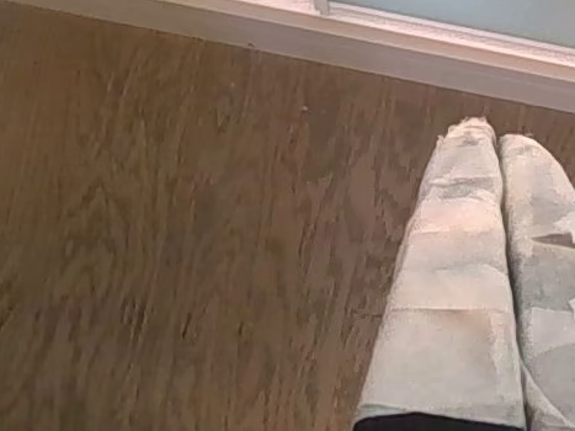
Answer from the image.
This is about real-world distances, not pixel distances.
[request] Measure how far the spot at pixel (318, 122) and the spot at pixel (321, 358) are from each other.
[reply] 21.4 cm
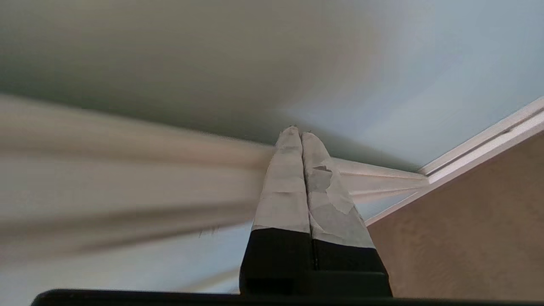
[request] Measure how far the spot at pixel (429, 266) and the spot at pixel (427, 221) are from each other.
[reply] 11.7 cm
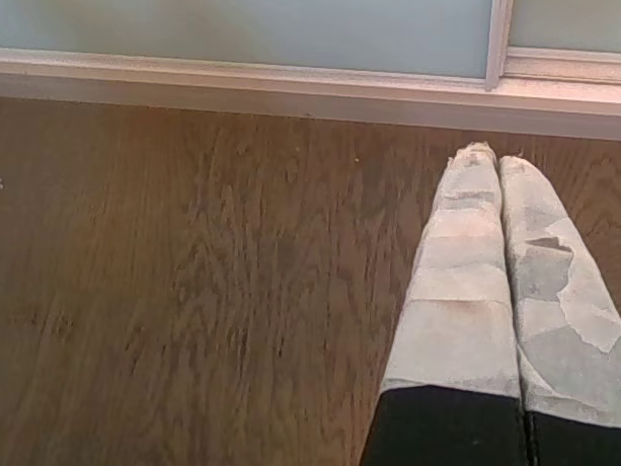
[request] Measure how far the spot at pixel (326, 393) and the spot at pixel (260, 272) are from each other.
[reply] 14.9 cm
